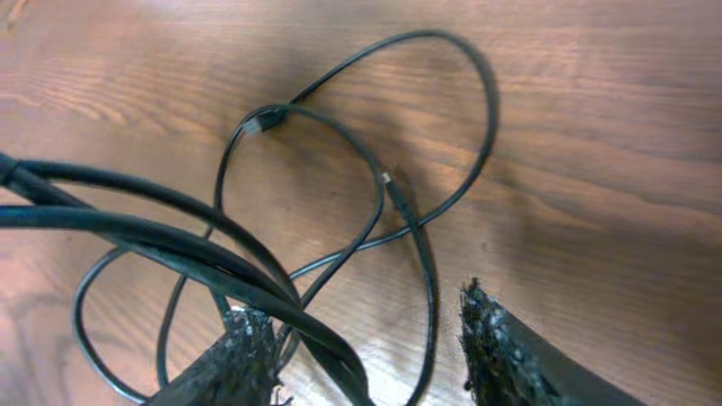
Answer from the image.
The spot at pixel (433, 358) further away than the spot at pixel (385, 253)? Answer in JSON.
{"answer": false}

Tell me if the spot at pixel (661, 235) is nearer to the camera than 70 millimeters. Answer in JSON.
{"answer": false}

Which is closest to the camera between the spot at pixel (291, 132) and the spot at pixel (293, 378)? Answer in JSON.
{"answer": "spot at pixel (293, 378)"}

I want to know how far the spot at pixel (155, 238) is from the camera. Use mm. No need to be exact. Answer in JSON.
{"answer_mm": 77}

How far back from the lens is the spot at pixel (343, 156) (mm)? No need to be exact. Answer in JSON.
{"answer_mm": 266}

